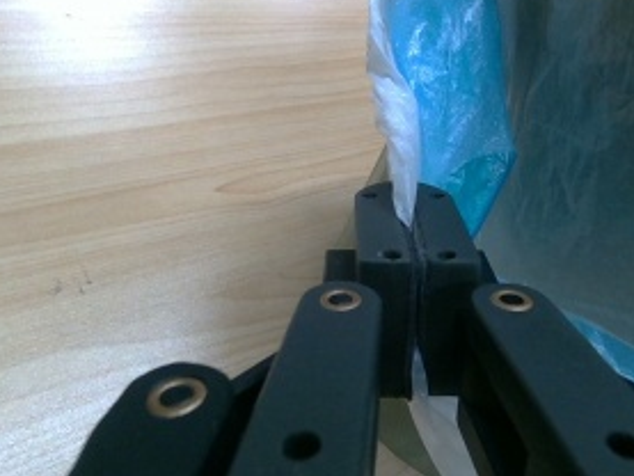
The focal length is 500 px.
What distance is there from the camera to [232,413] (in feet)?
0.204

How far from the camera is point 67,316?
0.202m

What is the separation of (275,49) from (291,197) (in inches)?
4.84

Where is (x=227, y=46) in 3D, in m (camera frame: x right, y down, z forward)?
(-0.055, -0.120, 0.319)

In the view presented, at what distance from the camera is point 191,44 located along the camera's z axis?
309mm

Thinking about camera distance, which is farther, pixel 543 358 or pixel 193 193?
pixel 193 193

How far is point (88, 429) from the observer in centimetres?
18.4

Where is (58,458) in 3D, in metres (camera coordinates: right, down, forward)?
(-0.087, 0.075, 0.176)

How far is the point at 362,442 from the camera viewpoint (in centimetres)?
5.2

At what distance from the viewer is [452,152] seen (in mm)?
128

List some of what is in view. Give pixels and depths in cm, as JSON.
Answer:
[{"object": "bag", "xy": [403, 184], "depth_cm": 10.3}]

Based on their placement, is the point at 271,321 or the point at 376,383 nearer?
the point at 376,383

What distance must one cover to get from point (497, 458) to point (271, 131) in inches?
9.70

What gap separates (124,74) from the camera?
0.278m

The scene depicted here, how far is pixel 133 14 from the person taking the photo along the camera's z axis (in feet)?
1.003

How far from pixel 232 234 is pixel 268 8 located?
19.7cm

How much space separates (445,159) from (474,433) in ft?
0.242

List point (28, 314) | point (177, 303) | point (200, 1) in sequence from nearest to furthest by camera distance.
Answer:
point (28, 314) → point (177, 303) → point (200, 1)
